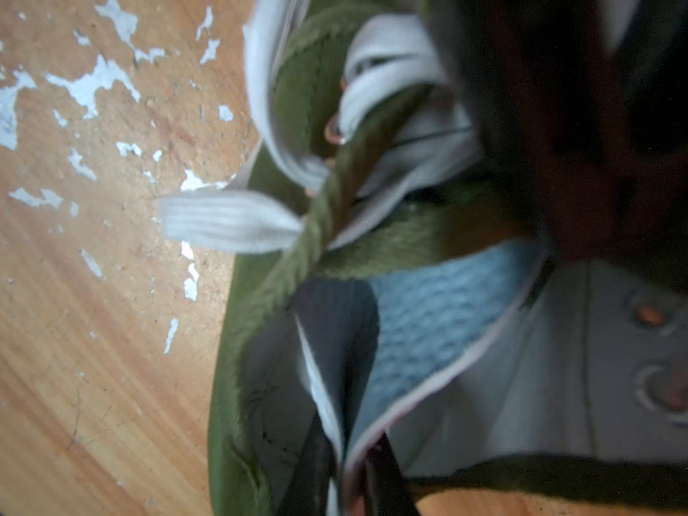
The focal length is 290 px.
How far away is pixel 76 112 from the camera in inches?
4.69

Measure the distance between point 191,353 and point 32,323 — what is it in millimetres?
76

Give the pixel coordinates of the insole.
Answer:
(434, 313)

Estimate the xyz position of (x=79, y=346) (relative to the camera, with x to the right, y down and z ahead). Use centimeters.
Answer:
(-13.0, 4.1, 14.5)

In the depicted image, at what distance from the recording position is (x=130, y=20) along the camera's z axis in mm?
112

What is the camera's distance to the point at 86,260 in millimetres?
134

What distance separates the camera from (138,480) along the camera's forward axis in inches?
6.48

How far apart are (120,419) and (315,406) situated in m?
0.131

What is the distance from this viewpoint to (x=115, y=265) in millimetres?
135

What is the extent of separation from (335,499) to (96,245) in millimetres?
139

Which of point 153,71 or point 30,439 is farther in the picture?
point 30,439

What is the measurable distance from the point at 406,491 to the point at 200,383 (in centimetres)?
12.4

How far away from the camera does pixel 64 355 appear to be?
0.146 meters

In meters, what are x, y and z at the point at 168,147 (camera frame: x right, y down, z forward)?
(-0.075, -0.044, 0.123)

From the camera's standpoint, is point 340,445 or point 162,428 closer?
point 340,445

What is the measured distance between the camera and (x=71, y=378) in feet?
0.488

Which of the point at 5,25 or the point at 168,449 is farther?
the point at 168,449

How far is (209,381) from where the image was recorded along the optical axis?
150 mm
